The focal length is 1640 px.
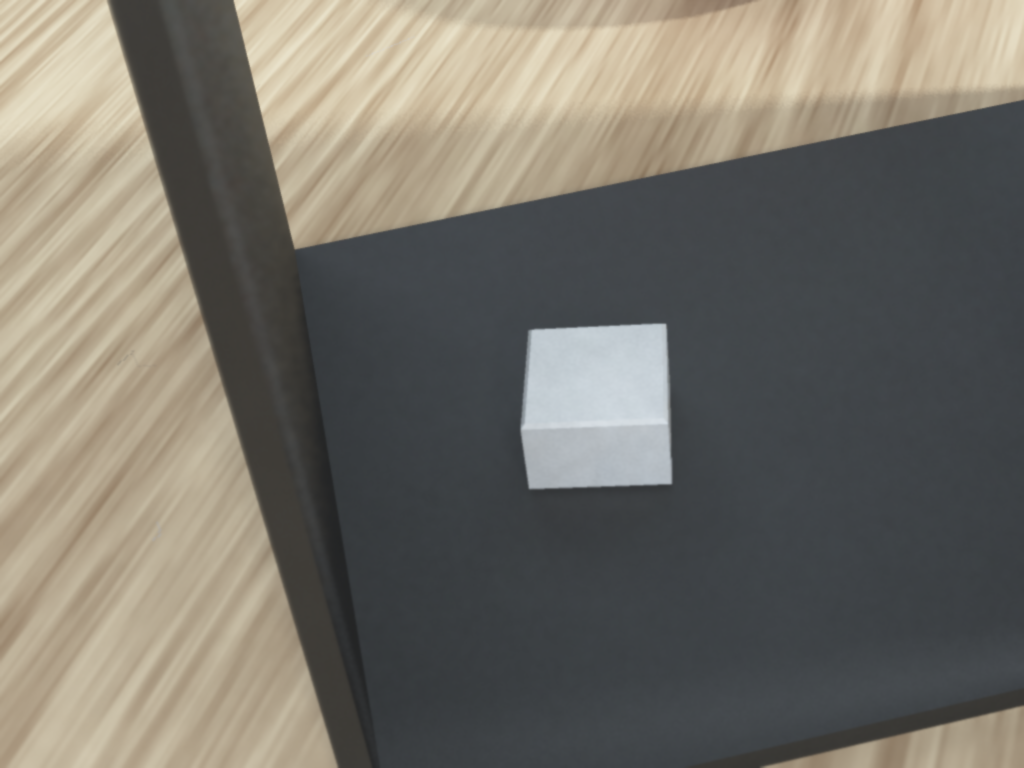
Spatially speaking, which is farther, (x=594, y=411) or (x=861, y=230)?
(x=861, y=230)

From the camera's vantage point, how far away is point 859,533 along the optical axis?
310mm

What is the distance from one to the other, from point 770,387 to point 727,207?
0.214 ft

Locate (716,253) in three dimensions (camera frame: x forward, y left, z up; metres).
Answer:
(0.379, -0.047, 0.030)

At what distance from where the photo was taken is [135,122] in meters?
0.461

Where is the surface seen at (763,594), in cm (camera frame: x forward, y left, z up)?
(30.1, -4.6, -3.9)

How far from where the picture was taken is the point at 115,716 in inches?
11.92

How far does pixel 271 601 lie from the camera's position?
1.050 ft

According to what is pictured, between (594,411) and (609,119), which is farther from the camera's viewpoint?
(609,119)

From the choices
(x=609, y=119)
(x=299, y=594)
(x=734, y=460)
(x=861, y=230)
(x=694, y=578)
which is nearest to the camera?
(x=299, y=594)

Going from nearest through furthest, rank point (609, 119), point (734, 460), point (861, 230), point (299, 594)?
1. point (299, 594)
2. point (734, 460)
3. point (861, 230)
4. point (609, 119)

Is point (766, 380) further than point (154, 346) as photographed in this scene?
No

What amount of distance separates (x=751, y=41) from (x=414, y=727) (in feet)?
0.805

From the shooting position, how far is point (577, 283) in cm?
37.6

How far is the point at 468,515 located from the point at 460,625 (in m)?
0.028

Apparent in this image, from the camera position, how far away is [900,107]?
0.425 metres

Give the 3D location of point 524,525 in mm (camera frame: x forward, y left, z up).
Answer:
(321, -2, -28)

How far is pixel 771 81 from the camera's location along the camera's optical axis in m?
0.441

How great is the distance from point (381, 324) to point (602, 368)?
6.8 cm

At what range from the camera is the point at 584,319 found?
0.366 m

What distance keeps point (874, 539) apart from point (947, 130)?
0.140 m

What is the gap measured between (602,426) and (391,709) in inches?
2.65

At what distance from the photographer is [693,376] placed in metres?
0.348
